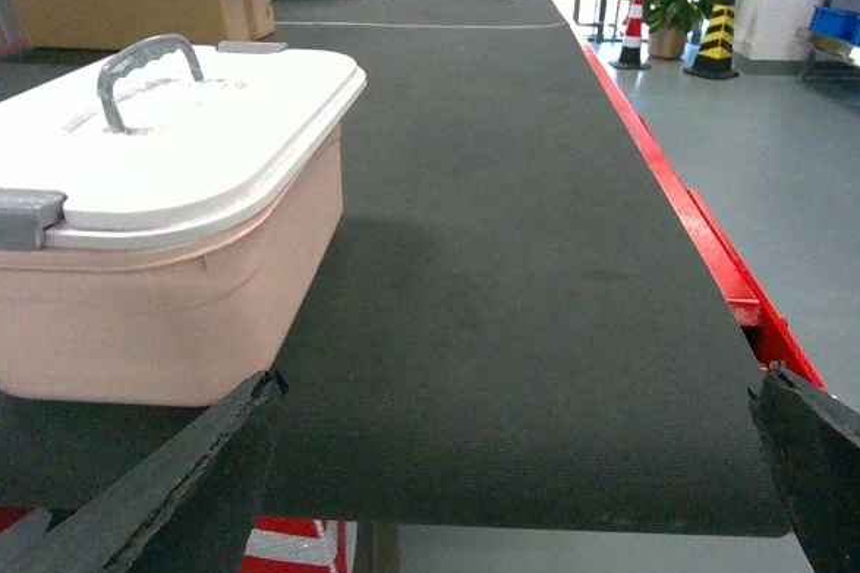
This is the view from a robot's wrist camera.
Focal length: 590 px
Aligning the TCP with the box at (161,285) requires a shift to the left.
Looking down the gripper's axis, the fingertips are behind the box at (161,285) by 178 millimeters.
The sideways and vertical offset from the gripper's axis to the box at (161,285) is 170 millimeters to the left and 97 millimeters down.
